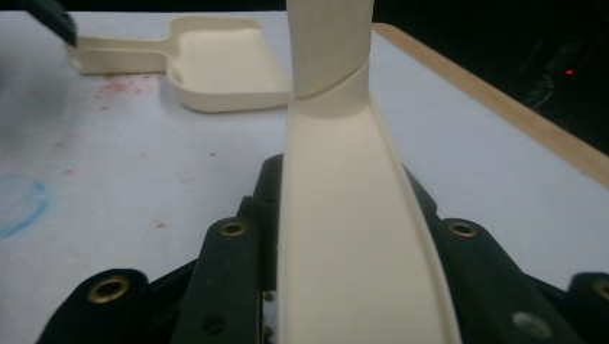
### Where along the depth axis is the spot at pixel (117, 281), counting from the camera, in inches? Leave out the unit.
2.4

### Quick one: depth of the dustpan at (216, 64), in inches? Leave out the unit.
12.0

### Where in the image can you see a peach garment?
no peach garment in view

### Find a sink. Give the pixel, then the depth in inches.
not in this picture

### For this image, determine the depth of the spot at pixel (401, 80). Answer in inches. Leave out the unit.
13.4

